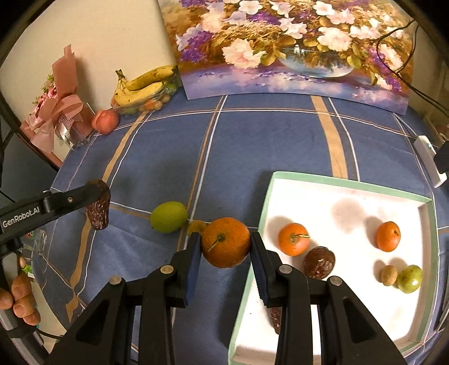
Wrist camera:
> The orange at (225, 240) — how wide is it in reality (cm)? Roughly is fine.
Around 3 centimeters
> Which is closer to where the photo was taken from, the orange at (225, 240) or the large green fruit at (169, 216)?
The orange
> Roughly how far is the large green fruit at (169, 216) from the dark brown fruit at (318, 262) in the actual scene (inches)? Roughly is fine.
Around 7 inches
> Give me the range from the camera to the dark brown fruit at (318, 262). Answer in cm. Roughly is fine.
Around 14 centimeters
